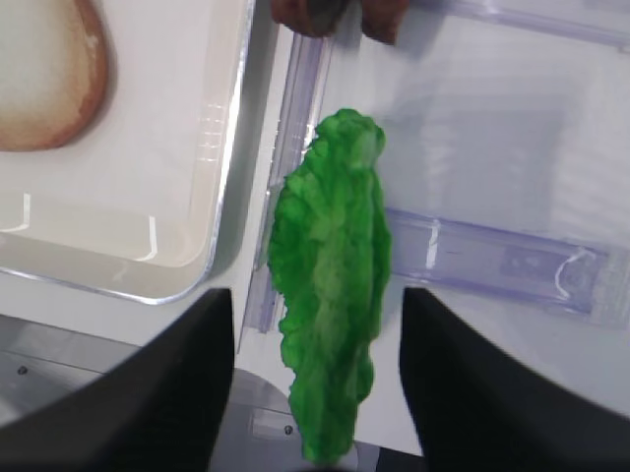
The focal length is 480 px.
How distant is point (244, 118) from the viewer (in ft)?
0.77

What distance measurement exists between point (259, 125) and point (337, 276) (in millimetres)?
114

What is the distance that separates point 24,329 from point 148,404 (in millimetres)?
585

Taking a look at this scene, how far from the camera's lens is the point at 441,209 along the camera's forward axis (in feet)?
0.77

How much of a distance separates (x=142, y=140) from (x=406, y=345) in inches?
7.08

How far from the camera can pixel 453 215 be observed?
0.771 ft

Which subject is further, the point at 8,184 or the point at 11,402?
the point at 11,402

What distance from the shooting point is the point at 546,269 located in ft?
0.78

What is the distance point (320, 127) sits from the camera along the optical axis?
185 millimetres

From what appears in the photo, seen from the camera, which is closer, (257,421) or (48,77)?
(48,77)

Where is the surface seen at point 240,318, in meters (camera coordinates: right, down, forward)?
(-0.041, 0.052, 0.255)

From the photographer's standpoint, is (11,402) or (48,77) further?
(11,402)

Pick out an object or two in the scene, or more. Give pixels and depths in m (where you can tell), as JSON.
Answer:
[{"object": "lettuce", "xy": [334, 296], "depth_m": 0.148}, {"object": "clear plastic holder", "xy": [492, 258]}]

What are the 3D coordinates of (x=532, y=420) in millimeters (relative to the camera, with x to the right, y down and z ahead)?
(28, 26, 64)

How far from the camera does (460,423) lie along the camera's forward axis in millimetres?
80

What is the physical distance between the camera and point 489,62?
222 mm

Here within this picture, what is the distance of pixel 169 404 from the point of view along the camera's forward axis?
0.245ft

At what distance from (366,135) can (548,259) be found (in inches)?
5.20
